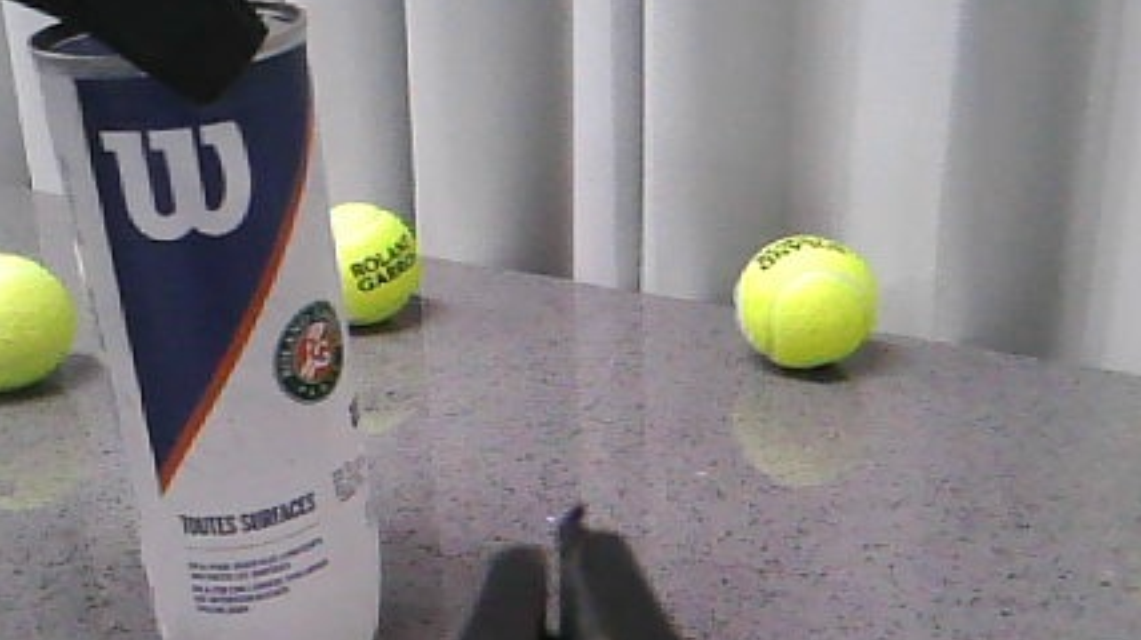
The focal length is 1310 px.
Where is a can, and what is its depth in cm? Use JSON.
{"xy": [201, 201], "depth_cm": 34.5}
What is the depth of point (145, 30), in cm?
31.7
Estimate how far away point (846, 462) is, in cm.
56.2
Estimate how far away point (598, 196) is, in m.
0.77
